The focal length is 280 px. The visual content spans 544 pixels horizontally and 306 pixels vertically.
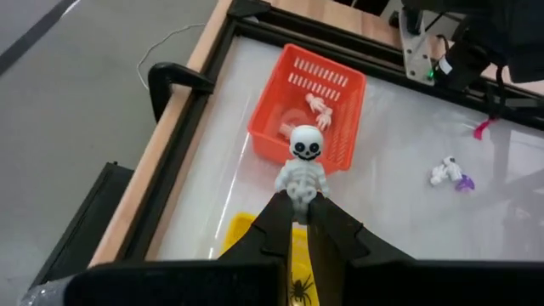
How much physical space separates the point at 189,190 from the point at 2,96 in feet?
4.512

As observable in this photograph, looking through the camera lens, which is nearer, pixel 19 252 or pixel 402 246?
pixel 402 246

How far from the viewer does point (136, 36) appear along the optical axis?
1441 millimetres

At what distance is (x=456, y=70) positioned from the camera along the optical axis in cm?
41.6

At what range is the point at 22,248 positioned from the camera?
0.900m

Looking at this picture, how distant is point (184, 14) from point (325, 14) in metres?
1.395

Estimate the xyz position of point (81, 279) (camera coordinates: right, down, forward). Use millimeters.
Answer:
(-25, 16, 36)

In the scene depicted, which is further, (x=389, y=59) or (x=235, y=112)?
(x=389, y=59)

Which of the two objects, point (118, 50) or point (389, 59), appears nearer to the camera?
point (389, 59)

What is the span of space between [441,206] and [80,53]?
5.265 ft

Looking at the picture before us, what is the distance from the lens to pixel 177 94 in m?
0.339

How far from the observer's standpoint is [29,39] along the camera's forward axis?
1.297m

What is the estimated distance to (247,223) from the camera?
0.768 ft

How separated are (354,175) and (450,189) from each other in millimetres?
139

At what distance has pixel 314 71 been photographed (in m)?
0.365

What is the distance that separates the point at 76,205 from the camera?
0.993 metres

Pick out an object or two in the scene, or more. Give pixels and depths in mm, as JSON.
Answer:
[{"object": "orange basket", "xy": [305, 107], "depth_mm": 374}]

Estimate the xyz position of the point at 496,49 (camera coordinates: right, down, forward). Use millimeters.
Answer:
(300, -143, 368)
